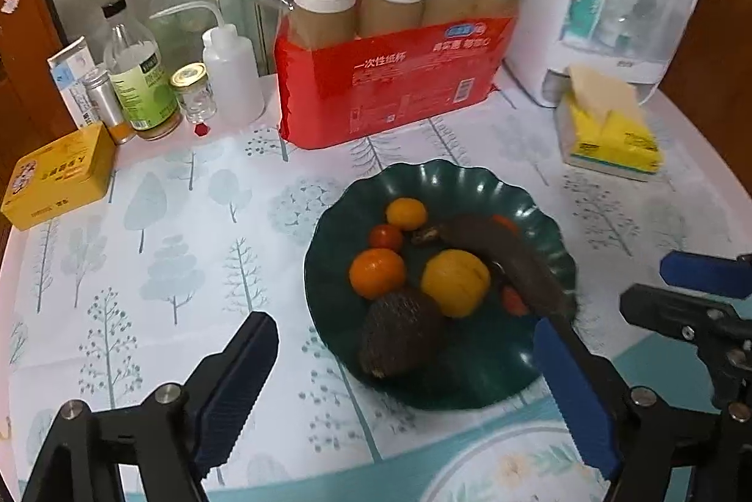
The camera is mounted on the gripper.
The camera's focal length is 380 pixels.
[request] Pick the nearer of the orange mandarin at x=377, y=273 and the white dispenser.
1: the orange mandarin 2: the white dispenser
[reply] 1: the orange mandarin
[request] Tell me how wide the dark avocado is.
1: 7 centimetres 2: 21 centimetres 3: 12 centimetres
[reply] 1: 7 centimetres
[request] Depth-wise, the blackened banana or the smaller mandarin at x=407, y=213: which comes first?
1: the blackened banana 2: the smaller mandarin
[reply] 1: the blackened banana
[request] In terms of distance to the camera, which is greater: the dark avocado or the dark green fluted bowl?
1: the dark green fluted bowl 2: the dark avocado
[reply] 1: the dark green fluted bowl
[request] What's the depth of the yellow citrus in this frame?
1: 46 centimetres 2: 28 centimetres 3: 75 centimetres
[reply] 2: 28 centimetres
